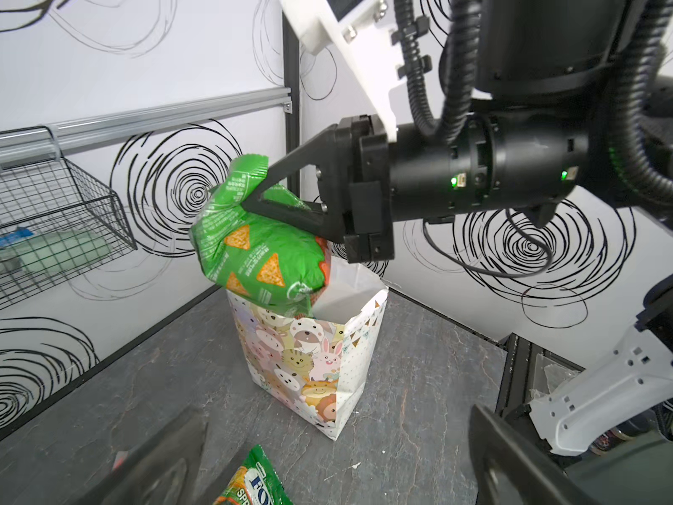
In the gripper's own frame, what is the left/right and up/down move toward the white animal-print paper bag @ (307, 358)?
1.7 inches left; 8.7 inches down

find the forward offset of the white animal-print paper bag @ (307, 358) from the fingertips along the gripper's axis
about 9.4 inches

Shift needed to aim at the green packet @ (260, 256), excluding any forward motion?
1.9 inches left; 0.3 inches up

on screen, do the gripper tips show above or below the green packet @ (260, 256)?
below

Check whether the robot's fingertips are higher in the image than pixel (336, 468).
yep

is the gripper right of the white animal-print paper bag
yep

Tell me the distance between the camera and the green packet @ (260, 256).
about 6.9 inches

